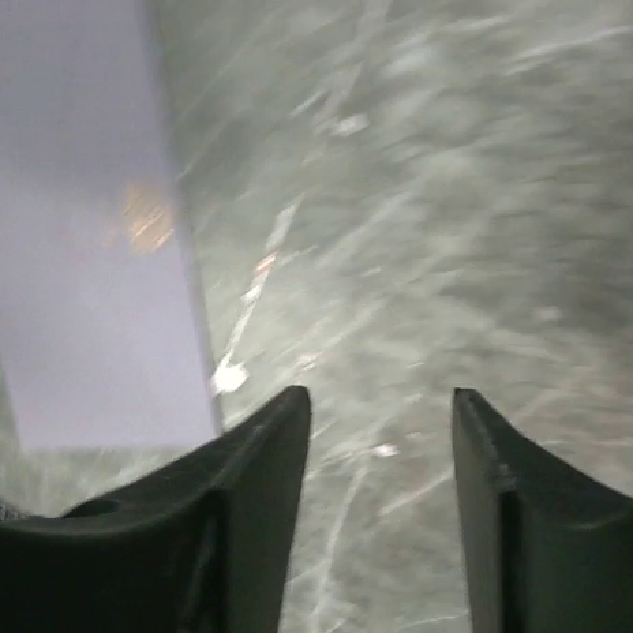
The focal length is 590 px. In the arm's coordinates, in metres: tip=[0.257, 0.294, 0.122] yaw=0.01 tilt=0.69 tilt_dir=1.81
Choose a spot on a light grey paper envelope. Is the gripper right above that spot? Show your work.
Light grey paper envelope: pixel (41, 67)
Going straight down, the gripper lands at: (439, 319)
Offset right in the picture: about -0.175 m
Offset up in the picture: about 0.107 m
Picture right, in the arm's axes = (cos(yaw), sin(yaw)) = (cos(0.01), sin(0.01)) = (1.000, 0.010)
Picture up, in the arm's axes = (-sin(yaw), cos(yaw)) = (-0.010, 1.000)
Move = offset right * picture right + offset up * picture up = -0.175 * (1.000, 0.010) + 0.107 * (-0.010, 1.000) = (-0.176, 0.105) m
Target = tip + move = (0.257, 0.294) + (-0.176, 0.105) = (0.081, 0.399) m
Distance to move = sqrt((-0.176)^2 + 0.105^2) = 0.205 m
Lined up (within 0.02 m)? 0.205 >= 0.02, so no
